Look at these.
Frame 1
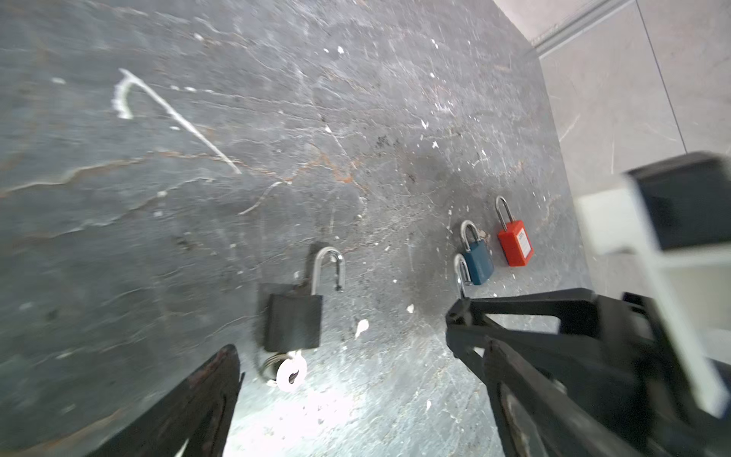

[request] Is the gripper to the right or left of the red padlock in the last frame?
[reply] left
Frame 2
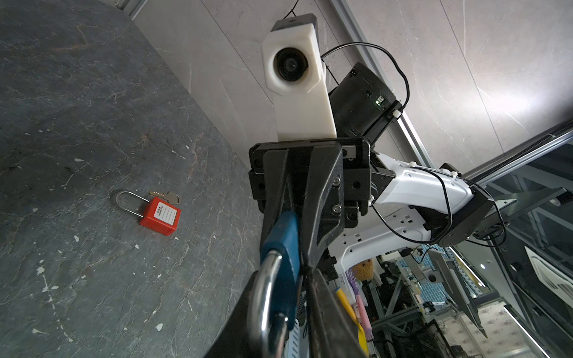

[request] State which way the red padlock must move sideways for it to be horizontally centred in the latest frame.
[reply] right
